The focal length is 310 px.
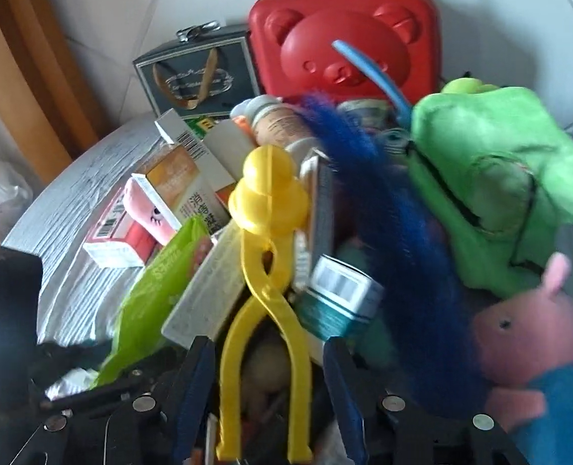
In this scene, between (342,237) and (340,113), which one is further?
(340,113)

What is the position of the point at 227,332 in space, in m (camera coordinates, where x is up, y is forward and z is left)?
(-0.061, 0.182, 0.036)

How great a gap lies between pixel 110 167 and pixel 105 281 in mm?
323

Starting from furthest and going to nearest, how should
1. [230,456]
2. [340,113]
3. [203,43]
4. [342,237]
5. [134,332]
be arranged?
[203,43] → [340,113] → [342,237] → [134,332] → [230,456]

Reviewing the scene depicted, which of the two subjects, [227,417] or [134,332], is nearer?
[227,417]

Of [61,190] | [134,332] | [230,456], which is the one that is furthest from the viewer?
[61,190]

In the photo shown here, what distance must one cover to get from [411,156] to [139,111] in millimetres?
779

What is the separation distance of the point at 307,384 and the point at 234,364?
4.3 cm

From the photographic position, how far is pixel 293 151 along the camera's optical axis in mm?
246

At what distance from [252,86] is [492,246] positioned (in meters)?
0.465

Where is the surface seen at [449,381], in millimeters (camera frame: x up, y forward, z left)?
(-83, 146, -96)

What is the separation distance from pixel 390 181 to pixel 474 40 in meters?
0.469

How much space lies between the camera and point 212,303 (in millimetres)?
186

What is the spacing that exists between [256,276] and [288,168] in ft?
0.227

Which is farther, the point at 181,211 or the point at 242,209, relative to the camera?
the point at 181,211

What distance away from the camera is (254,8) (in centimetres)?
39.1

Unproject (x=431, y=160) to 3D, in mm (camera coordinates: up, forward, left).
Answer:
(62, 236, -122)

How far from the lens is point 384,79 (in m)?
0.248

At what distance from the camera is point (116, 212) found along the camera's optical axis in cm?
36.2

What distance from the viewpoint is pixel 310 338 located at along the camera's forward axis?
170mm

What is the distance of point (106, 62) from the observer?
2.102 feet

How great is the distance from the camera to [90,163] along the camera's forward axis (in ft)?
2.015

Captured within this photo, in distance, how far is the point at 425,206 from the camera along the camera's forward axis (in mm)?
215
